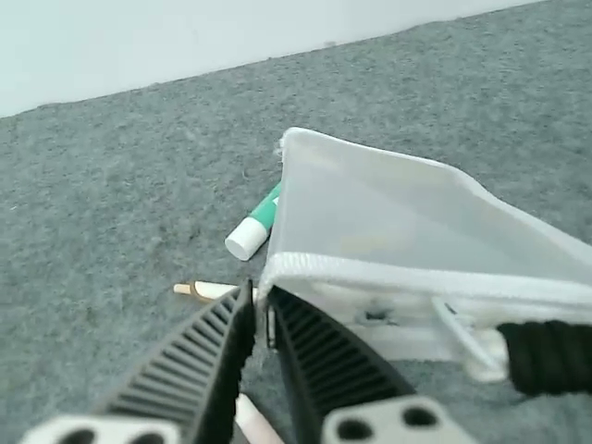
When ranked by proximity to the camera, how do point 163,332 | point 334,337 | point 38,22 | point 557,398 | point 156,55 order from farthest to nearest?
point 156,55
point 38,22
point 163,332
point 557,398
point 334,337

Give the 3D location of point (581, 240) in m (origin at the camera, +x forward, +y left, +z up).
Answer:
(0.266, -0.182, -0.011)

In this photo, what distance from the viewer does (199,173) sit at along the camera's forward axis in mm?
343

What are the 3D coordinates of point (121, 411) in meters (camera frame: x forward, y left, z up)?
(0.077, 0.032, -0.034)

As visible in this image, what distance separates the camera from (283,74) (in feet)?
1.438

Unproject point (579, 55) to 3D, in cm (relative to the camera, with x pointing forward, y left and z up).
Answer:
(42.5, -29.0, 17.2)

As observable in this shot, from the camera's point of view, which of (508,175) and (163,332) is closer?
(163,332)

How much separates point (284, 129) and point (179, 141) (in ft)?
0.308

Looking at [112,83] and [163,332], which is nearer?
[163,332]

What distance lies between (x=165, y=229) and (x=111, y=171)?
8.9cm

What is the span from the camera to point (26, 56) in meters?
0.386

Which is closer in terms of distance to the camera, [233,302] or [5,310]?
[233,302]

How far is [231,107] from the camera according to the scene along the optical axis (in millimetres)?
404

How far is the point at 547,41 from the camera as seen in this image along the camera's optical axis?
447 millimetres

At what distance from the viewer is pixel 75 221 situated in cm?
31.4

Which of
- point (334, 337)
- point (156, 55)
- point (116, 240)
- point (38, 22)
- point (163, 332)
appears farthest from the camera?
point (156, 55)

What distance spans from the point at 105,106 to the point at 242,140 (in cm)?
15.7

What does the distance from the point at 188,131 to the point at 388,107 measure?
18.6 centimetres

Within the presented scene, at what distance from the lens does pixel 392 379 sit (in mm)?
84

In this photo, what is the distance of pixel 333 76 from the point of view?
431mm

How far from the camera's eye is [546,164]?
0.321 meters

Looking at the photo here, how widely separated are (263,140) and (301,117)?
1.83 inches

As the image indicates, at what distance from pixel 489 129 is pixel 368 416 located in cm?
34.2
